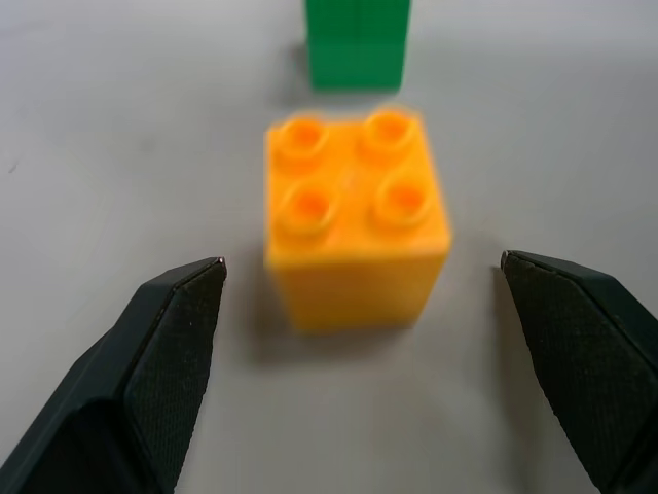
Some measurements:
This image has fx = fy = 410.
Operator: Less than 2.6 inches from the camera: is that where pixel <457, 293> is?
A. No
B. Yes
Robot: A
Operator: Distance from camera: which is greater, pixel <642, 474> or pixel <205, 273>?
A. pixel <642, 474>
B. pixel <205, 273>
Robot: B
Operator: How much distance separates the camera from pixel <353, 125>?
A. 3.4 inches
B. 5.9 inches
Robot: A
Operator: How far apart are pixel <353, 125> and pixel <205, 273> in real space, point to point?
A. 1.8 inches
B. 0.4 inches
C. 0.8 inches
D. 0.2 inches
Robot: A
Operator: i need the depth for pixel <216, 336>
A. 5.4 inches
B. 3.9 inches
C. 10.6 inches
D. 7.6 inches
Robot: B
